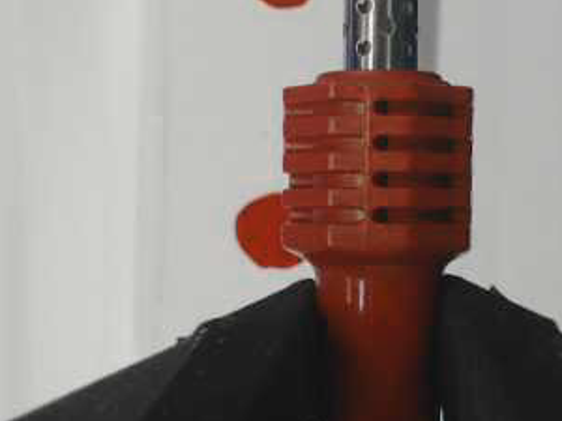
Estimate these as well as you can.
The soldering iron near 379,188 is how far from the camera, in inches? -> 5.7 in
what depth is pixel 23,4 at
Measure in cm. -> 31.4 cm
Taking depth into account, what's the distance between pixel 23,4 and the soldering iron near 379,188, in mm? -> 191 mm
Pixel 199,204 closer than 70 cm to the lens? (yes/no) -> yes
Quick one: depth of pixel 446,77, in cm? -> 31.7 cm
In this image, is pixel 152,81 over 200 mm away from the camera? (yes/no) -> yes
